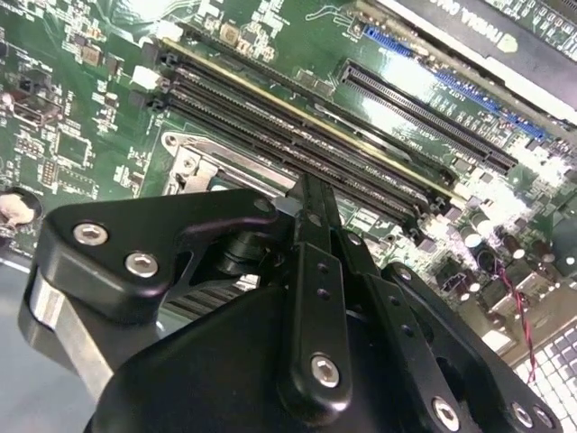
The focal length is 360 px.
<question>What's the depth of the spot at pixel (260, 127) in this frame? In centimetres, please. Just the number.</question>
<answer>16.9</answer>
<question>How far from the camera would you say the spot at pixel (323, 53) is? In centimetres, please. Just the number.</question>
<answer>15.4</answer>
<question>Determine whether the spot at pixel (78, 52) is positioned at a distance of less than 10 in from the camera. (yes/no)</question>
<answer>Yes.</answer>
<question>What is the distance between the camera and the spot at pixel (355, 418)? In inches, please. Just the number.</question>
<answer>2.5</answer>
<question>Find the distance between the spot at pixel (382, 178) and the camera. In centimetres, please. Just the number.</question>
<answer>18.1</answer>
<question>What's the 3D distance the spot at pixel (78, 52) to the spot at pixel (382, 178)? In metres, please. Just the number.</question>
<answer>0.155</answer>
